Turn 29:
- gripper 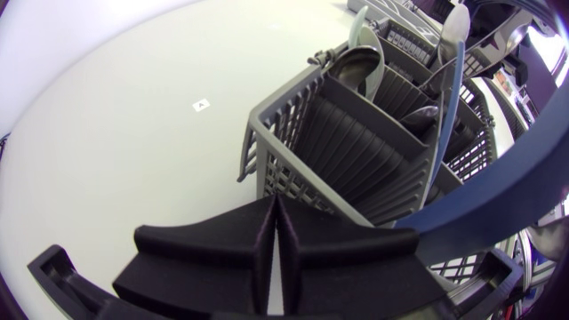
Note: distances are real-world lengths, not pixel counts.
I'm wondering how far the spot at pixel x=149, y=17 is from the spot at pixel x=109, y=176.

Approximately 43.7 centimetres

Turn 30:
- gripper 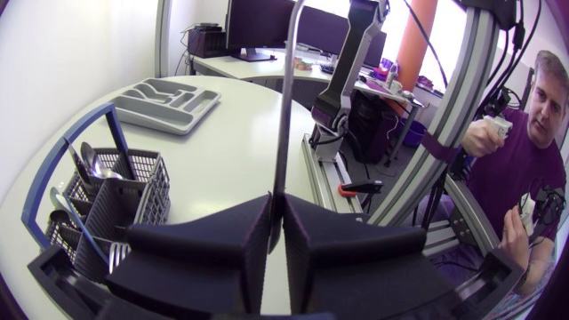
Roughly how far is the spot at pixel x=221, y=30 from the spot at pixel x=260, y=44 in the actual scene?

Approximately 31.7 centimetres

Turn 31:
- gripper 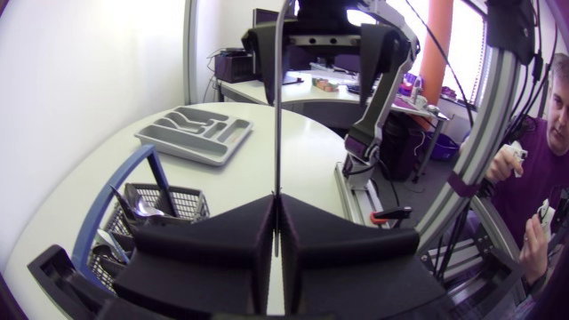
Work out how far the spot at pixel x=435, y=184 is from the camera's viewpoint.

Approximately 166.9 centimetres

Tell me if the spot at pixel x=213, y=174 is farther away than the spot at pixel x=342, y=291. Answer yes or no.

Yes

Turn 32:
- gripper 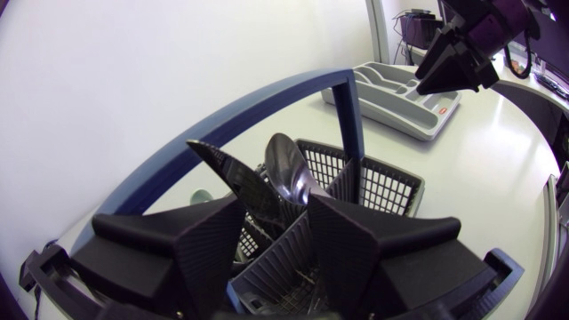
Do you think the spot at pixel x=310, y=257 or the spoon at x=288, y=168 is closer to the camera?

The spoon at x=288, y=168

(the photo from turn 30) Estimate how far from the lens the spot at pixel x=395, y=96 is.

Approximately 148.8 centimetres

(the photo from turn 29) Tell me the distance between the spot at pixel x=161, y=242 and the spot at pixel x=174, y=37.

Approximately 38.8 centimetres

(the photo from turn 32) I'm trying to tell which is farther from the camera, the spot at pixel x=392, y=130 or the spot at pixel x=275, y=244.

The spot at pixel x=392, y=130

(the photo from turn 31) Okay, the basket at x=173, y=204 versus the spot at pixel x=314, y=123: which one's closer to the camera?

The basket at x=173, y=204

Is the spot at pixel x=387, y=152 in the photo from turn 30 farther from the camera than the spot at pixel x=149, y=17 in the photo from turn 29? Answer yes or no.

Yes

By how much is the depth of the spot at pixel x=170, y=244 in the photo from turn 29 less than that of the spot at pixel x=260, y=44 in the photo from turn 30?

132.7 centimetres

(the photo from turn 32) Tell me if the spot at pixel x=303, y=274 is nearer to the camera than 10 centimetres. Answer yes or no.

No

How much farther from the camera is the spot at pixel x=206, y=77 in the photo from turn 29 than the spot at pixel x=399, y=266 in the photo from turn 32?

21.6 centimetres

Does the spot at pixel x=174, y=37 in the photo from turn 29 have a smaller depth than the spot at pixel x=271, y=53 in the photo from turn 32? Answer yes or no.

Yes

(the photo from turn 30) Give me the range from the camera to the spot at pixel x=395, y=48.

Approximately 212.5 centimetres

